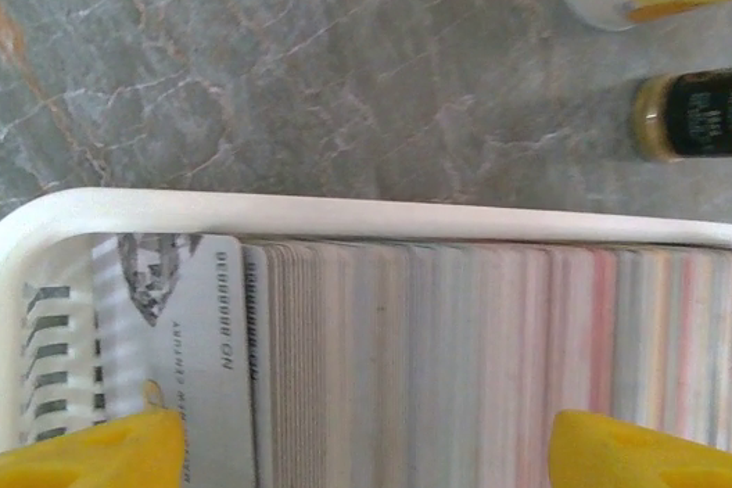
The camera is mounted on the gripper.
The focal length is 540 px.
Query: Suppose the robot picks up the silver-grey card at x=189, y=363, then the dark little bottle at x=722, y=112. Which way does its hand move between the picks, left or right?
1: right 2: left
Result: 1
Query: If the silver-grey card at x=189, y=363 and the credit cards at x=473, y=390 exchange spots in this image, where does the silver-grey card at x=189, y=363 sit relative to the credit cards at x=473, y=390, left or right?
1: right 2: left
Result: 1
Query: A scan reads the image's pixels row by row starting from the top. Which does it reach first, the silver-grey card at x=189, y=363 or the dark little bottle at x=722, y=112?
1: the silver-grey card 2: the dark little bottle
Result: 2
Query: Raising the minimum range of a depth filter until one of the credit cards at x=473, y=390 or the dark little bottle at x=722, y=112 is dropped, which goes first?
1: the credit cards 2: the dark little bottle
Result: 1
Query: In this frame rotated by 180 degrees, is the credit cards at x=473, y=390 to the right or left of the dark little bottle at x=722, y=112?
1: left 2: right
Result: 2
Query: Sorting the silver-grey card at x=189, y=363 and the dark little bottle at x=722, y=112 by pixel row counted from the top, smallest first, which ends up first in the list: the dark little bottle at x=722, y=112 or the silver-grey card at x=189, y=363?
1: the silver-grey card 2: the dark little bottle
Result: 2
